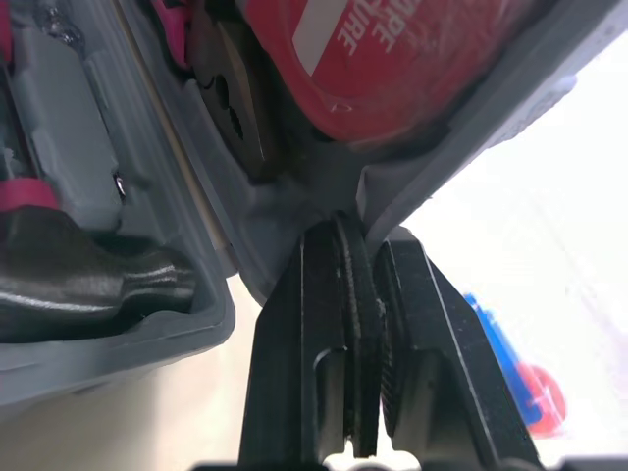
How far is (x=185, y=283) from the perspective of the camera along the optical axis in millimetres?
99

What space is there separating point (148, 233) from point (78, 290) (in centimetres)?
3.5

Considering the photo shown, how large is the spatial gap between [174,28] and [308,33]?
63mm

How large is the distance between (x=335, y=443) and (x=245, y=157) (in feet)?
0.23

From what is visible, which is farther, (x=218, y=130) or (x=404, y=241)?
(x=218, y=130)

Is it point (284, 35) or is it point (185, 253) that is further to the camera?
point (185, 253)

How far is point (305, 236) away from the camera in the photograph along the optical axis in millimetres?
78

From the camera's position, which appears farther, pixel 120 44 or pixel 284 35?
pixel 120 44

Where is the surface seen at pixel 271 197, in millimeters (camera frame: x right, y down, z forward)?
(-12, -10, 102)

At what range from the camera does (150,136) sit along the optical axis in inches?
4.71

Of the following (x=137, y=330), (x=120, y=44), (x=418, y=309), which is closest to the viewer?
(x=418, y=309)

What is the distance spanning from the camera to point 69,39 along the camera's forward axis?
0.13 m

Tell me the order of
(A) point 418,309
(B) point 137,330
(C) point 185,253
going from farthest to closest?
1. (C) point 185,253
2. (B) point 137,330
3. (A) point 418,309

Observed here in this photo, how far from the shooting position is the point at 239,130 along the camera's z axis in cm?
10.3

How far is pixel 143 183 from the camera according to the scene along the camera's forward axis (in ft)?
0.38

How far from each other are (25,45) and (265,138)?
0.08 meters

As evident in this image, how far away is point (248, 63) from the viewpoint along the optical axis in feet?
0.30

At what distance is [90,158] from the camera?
107 mm

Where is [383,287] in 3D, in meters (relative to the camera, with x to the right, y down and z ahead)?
(0.011, 0.009, 0.066)

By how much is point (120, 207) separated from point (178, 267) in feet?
0.08

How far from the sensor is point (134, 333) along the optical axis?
0.08m

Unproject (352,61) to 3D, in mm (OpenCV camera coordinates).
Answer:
(6, -30, 66)
